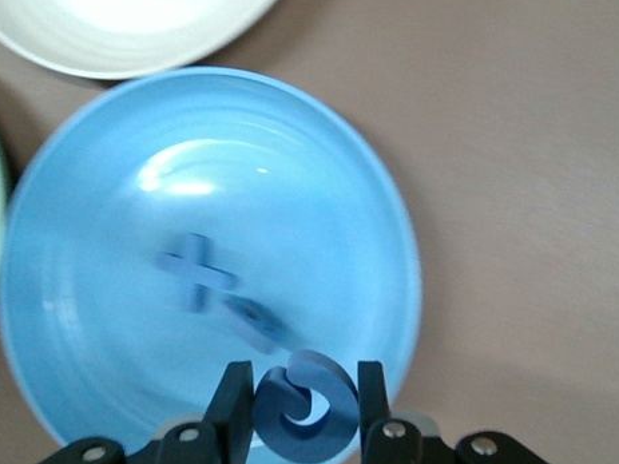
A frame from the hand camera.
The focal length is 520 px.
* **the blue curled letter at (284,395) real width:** 3.0 cm
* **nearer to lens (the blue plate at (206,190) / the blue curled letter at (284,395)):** the blue curled letter
